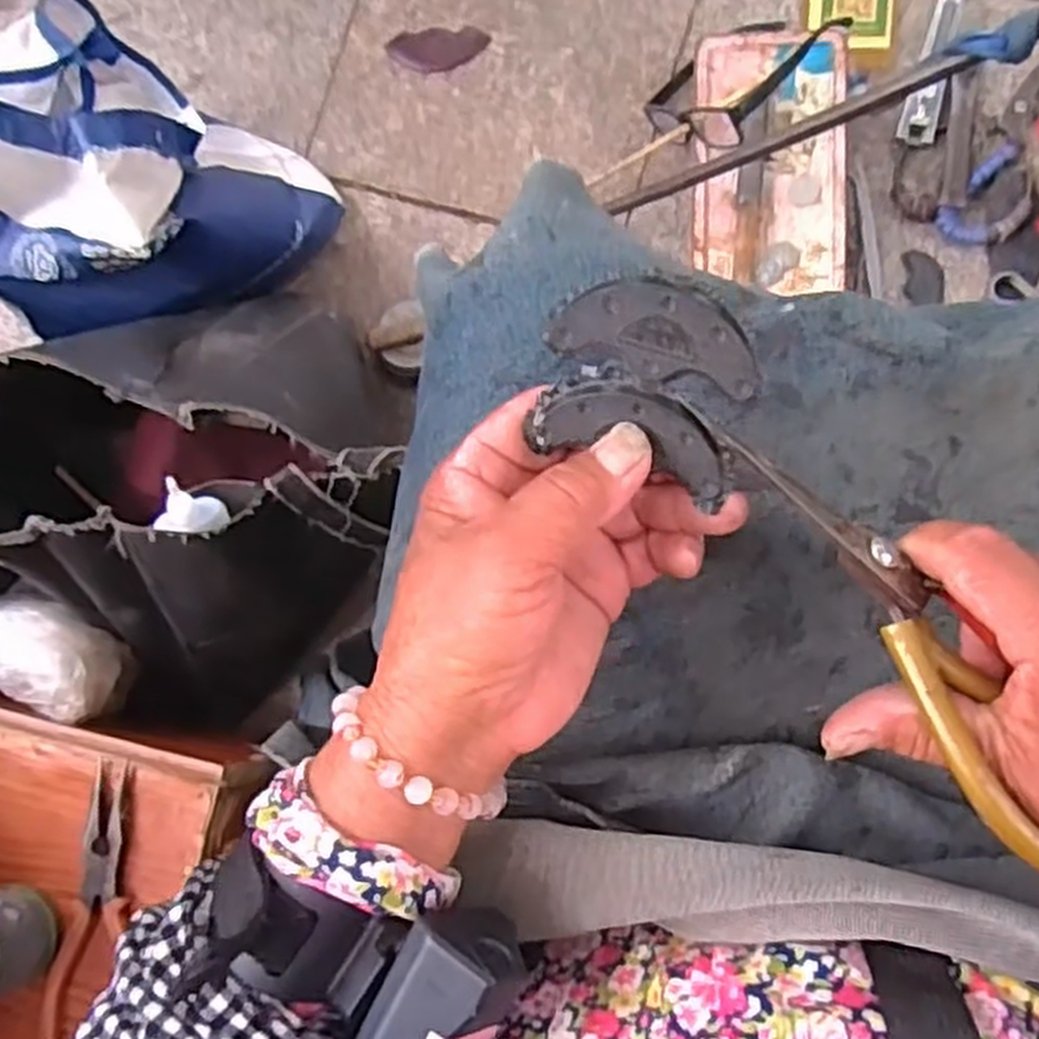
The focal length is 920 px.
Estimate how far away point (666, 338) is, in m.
0.26
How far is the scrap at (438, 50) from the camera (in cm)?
80.8
